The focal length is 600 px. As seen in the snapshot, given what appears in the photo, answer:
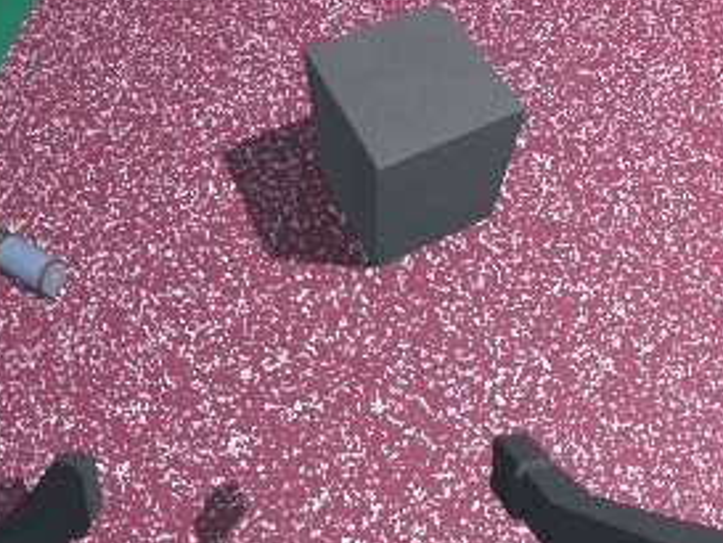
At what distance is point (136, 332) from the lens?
0.285 metres

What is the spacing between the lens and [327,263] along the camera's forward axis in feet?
0.984

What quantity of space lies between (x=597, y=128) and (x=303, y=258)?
0.188m

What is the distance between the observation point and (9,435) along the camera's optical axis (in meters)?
0.262

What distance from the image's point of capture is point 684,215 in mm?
308

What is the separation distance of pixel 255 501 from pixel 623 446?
0.561ft

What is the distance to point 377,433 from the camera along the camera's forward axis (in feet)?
0.874

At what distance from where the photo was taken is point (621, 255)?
299mm

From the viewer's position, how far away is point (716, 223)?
0.306 m

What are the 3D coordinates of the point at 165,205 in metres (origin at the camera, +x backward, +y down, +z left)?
(-0.314, -0.035, 0.107)

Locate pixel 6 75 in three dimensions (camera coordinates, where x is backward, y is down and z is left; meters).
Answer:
(-0.360, -0.137, 0.252)

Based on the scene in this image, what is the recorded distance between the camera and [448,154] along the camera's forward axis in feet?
0.755

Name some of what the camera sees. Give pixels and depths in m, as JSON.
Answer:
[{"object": "battery", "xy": [14, 255], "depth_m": 0.279}, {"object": "box", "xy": [411, 131], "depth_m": 0.221}]
